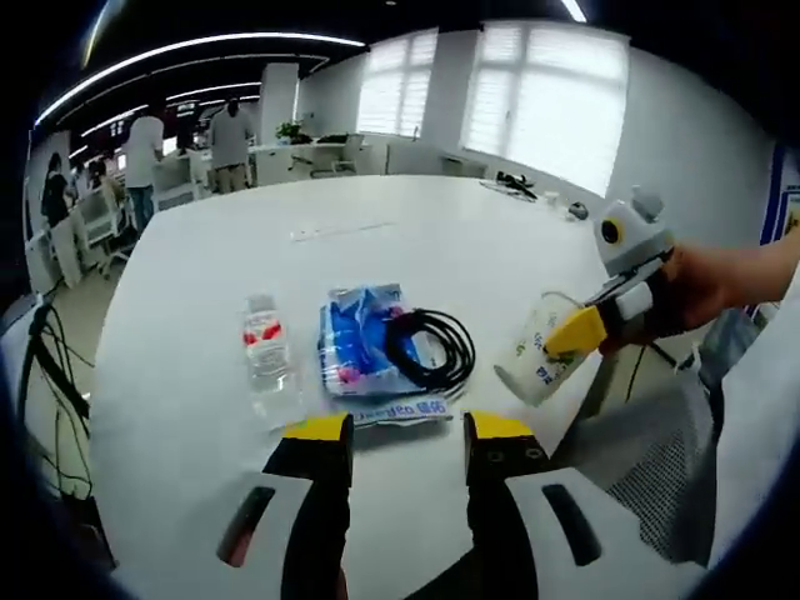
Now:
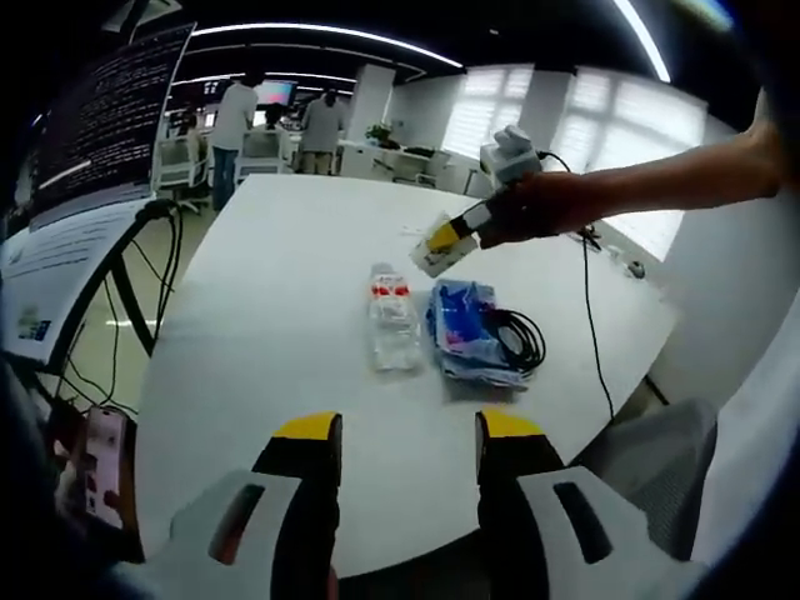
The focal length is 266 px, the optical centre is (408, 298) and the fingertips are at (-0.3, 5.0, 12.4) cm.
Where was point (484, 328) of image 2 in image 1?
[385, 347]
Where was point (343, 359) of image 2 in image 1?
[236, 425]
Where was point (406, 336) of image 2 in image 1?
[289, 385]
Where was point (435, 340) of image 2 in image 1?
[324, 381]
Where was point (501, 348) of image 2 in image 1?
[409, 370]
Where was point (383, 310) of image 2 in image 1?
[259, 359]
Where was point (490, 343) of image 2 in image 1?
[388, 373]
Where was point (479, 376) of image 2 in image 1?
[379, 420]
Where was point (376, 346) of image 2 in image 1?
[258, 406]
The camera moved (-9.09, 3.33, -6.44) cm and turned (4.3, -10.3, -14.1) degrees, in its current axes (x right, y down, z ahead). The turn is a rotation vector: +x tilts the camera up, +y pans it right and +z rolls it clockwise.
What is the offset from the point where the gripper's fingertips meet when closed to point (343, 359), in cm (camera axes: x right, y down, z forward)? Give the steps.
Match in image 1: (236, 425)
Lens distortion: too large to triangulate
Estimated depth ≈ 28.6 cm
Right of the camera ≈ -7.3 cm
Down from the camera ≈ 6.9 cm
From the fingertips = (right, down, depth) − fingertips = (-7.3, 6.9, 28.6) − (-0.3, 5.0, 12.4) = (-7.0, 1.9, 16.2) cm
Would the fingertips close on that exact spot? no
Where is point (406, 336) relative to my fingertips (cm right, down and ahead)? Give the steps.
Match in image 1: (289, 385)
Lens distortion: too large to triangulate
Estimated depth ≈ 31.8 cm
Right of the camera ≈ -0.2 cm
Down from the camera ≈ 4.7 cm
From the fingertips = (right, down, depth) − fingertips = (-0.2, 4.7, 31.8) − (-0.3, 5.0, 12.4) = (0.1, -0.3, 19.4) cm
Would the fingertips close on that exact spot? no
